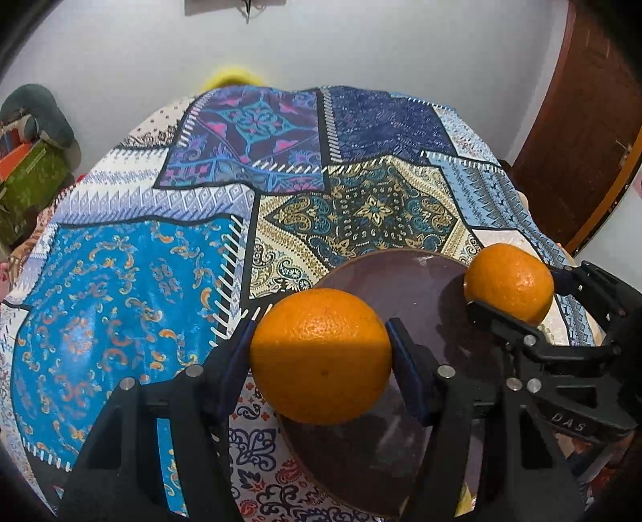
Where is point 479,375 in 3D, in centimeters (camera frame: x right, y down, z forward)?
(11.5, 8.5, 13.9)

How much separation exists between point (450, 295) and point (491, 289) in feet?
0.182

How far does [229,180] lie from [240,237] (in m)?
0.070

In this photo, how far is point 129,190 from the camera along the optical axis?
0.675ft

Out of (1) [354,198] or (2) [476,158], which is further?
(2) [476,158]

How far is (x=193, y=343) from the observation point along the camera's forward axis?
5.67 inches

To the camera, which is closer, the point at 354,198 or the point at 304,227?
the point at 304,227

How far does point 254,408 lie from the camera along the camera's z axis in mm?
121

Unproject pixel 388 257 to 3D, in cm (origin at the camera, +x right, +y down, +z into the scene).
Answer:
(5.1, -0.1, 18.4)

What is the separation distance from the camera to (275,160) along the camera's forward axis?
0.903ft

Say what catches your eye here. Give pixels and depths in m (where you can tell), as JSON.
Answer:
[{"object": "patchwork quilt", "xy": [161, 261], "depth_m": 0.174}, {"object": "wooden door", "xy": [582, 121]}, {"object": "dark purple plate", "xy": [405, 281], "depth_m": 0.178}]

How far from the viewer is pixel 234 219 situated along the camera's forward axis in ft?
0.683

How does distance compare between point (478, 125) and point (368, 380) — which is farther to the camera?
point (478, 125)

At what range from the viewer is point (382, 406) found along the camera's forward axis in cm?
12.8

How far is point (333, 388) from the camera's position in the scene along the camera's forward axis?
82 millimetres

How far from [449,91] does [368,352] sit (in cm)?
154.9

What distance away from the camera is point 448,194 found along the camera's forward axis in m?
0.265

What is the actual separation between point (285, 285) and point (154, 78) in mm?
1154
